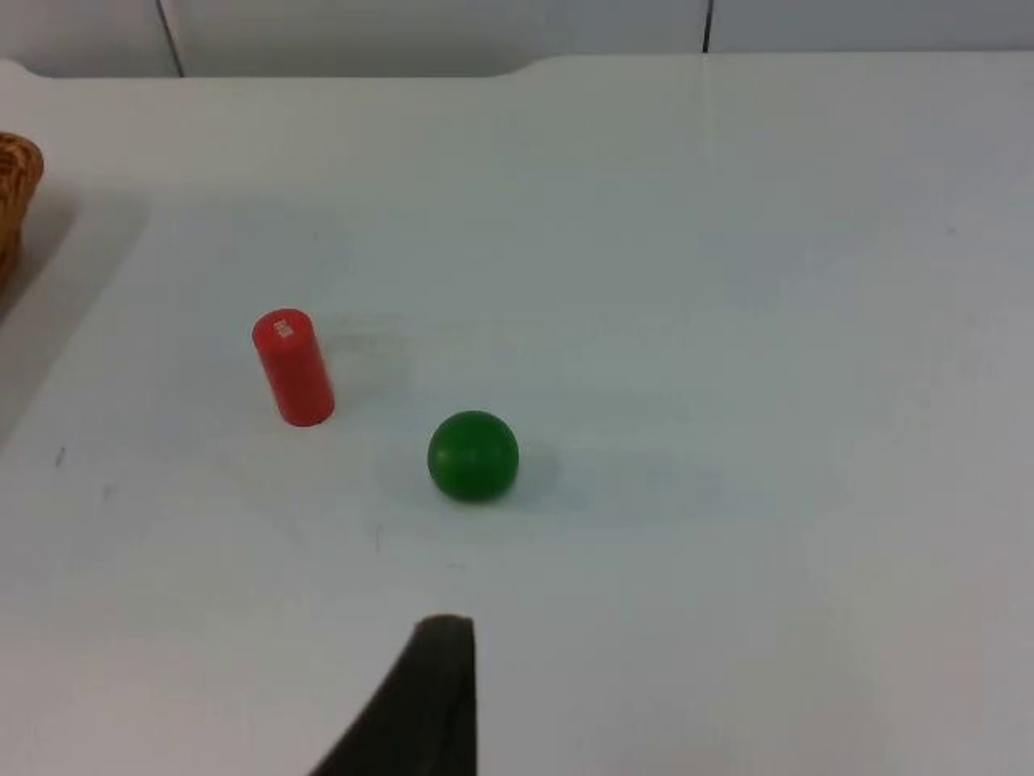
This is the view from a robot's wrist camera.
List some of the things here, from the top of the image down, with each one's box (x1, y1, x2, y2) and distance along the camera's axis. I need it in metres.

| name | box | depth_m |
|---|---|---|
| red cylinder | [252, 309, 334, 427] | 0.468 |
| green ball | [427, 411, 519, 501] | 0.452 |

